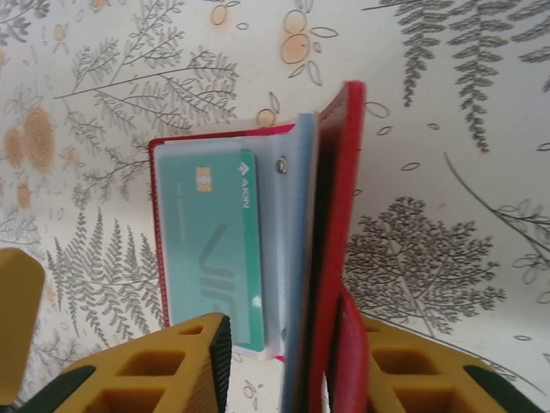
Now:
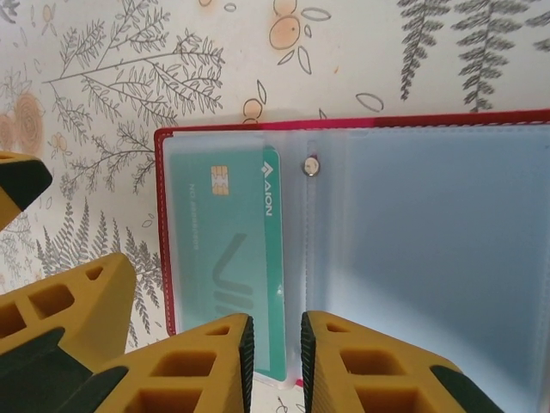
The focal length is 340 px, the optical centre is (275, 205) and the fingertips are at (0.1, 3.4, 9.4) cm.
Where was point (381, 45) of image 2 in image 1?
[385, 59]
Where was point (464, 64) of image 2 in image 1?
[460, 74]
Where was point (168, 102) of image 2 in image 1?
[182, 114]
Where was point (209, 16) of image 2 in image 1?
[222, 34]
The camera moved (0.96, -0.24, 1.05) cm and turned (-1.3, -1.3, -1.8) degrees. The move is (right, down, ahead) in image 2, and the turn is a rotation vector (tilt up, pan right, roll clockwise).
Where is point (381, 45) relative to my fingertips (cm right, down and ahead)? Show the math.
In image 1: (385, 59)
Lens distortion: small
With the camera's turn undone = (385, 59) rotated by (1.3, 1.3, 1.8) degrees = (399, 52)
Shift in x = 399 − 381 = 18 px
Pixels from centre = 399 − 275 = 124 px
Depth = (focal length × move right − pixels from centre × move ahead) ÷ shift = (340 × 0.96 − 124 × 1.05) ÷ 18 = (326.4 − 130.2) ÷ 18 = 196.2 ÷ 18 = 10.9 cm
Right of the camera = (x − centre x) × depth ÷ focal length = (381 − 275) × 10.9 ÷ 340 = 3.4 cm
Down from the camera = (y − centre y) × depth ÷ focal length = (45 − 205) × 10.9 ÷ 340 = -5.1 cm
Offset = (right, down, depth) − fingertips = (3.4, -5.1, 10.9) − (0.1, 3.4, 9.4) = (3.3, -8.5, 1.5) cm
Would the fingertips close on that exact spot? no
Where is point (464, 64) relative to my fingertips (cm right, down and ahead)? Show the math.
In image 1: (460, 74)
Lens distortion: small
With the camera's turn undone = (460, 74) rotated by (1.3, 1.3, 1.8) degrees = (476, 69)
Shift in x = 476 − 464 = 12 px
Pixels from centre = 476 − 275 = 201 px
Depth = (focal length × move right − pixels from centre × move ahead) ÷ shift = (340 × 0.96 − 201 × 1.05) ÷ 12 = (326.4 − 211.05) ÷ 12 = 115.35 ÷ 12 = 9.6 cm
Right of the camera = (x − centre x) × depth ÷ focal length = (464 − 275) × 9.6 ÷ 340 = 5.3 cm
Down from the camera = (y − centre y) × depth ÷ focal length = (64 − 205) × 9.6 ÷ 340 = -4.0 cm
Offset = (right, down, depth) − fingertips = (5.3, -4.0, 9.6) − (0.1, 3.4, 9.4) = (5.2, -7.4, 0.2) cm
Would the fingertips close on that exact spot? no
